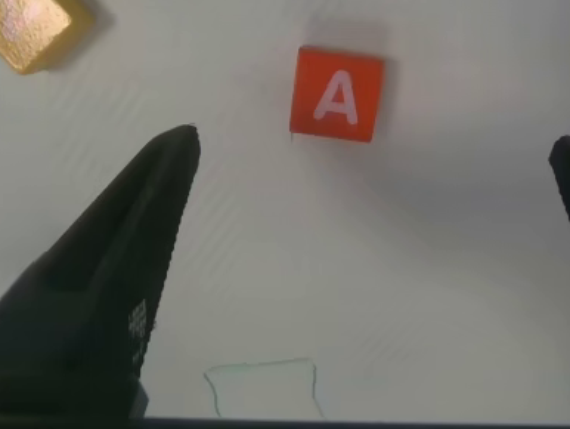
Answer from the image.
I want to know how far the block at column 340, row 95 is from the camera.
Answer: 167 mm
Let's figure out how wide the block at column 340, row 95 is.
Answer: 30 mm
